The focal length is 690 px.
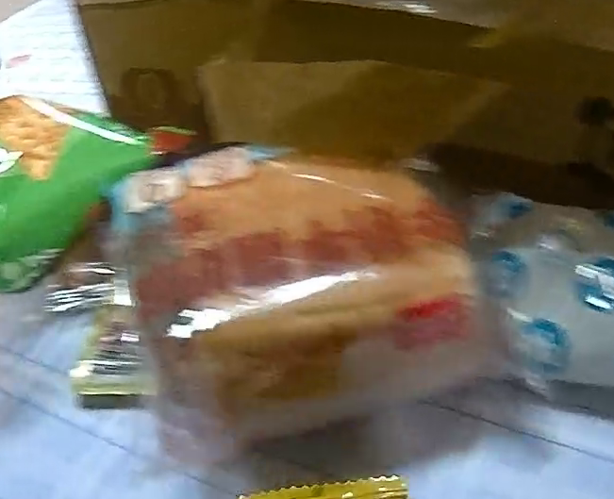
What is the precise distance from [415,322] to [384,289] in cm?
1.1

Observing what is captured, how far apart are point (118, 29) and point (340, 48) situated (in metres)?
0.111

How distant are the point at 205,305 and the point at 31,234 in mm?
93

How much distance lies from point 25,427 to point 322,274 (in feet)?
0.393

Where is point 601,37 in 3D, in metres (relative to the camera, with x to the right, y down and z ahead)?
(0.080, -0.064, 0.184)

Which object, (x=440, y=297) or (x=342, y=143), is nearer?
(x=440, y=297)

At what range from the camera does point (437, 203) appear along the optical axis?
18.9cm

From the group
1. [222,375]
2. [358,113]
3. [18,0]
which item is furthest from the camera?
[18,0]

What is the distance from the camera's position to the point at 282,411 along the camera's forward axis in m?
0.173

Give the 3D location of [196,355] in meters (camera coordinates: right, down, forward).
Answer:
(-0.026, 0.025, 0.168)

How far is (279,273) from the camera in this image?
0.175 metres

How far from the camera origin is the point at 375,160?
7.91 inches

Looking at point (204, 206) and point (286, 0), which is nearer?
point (204, 206)

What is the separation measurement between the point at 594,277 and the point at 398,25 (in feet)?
0.308

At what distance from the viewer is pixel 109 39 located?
0.947 feet

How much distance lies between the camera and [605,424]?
0.615 feet

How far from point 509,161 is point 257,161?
0.084 metres

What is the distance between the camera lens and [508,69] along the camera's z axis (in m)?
0.205

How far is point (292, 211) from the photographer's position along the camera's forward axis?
0.613ft

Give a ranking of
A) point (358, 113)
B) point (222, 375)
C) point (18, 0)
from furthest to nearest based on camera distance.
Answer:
point (18, 0), point (358, 113), point (222, 375)

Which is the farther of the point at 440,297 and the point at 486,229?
the point at 486,229

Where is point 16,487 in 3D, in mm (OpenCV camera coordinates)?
(-93, 71, 202)

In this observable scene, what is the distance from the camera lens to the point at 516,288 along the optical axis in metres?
0.196
